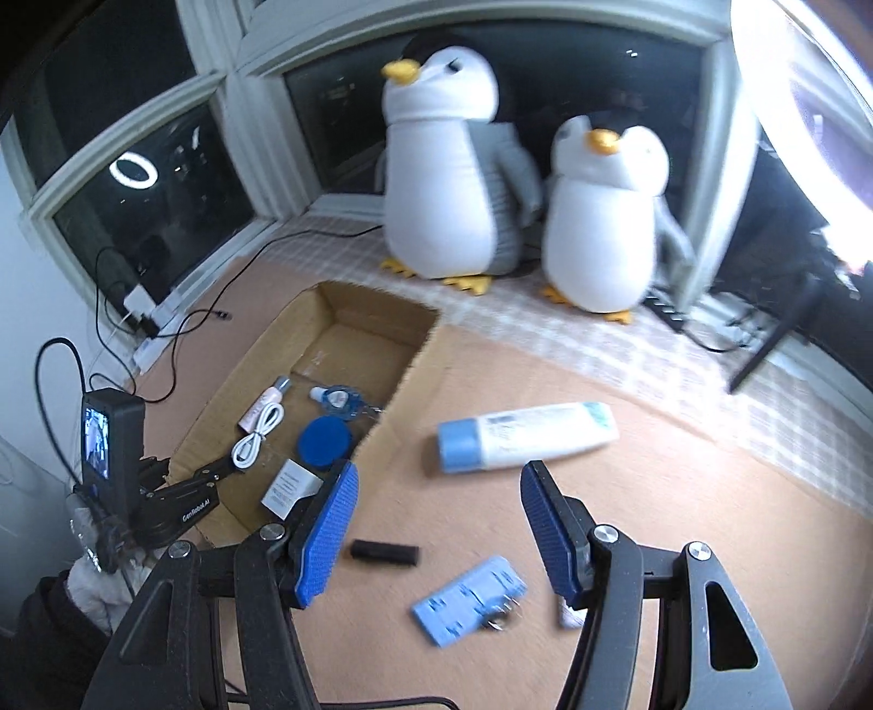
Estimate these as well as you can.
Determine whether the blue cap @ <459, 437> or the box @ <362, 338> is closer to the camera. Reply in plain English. The blue cap @ <459, 437> and the box @ <362, 338> differ in depth, and the closer of them is the blue cap.
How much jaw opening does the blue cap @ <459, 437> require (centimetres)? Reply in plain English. From the image, the width of the blue cap @ <459, 437> is estimated at 3.1 cm.
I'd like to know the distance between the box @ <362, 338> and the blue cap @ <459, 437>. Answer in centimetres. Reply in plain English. Straight-line distance, the box @ <362, 338> to the blue cap @ <459, 437>: 16.9 cm.
